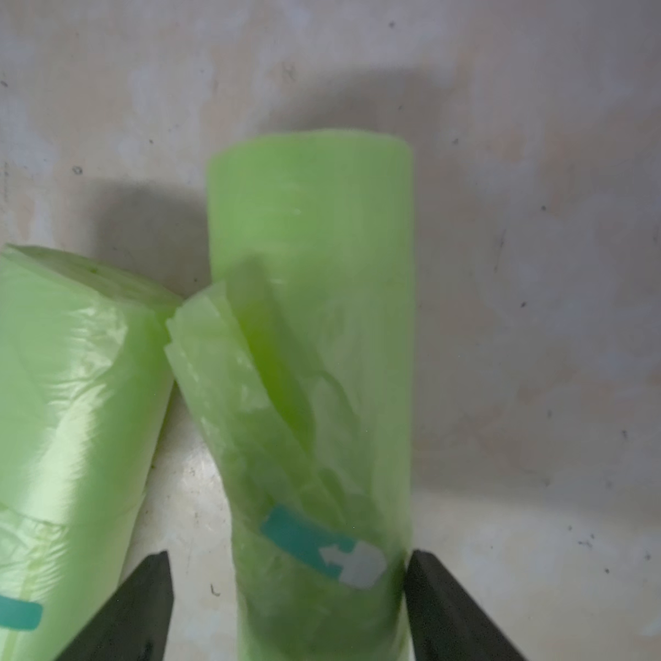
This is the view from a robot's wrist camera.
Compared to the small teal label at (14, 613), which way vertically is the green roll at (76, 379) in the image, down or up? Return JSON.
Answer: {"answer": "up"}
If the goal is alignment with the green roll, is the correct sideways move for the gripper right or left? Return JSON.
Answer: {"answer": "left"}
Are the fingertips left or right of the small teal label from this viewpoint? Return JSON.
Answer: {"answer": "right"}
